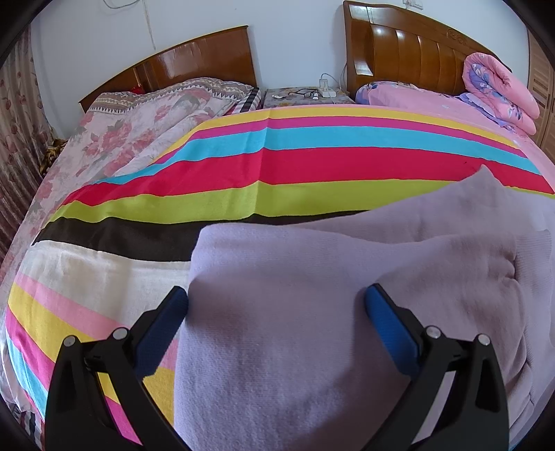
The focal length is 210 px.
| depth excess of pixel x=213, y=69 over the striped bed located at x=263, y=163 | 0.840 metres |
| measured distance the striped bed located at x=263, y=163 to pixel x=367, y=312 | 0.186 metres |
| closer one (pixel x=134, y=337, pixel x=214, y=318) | pixel x=134, y=337 |
